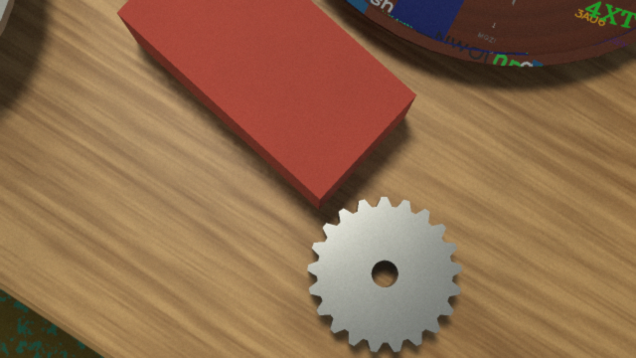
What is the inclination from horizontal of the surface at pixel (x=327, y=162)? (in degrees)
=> 0
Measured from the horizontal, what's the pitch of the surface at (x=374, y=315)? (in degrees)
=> 0
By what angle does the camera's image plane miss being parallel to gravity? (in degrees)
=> 82
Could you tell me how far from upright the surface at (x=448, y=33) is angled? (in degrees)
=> 62
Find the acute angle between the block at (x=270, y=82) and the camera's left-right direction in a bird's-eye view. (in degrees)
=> 43
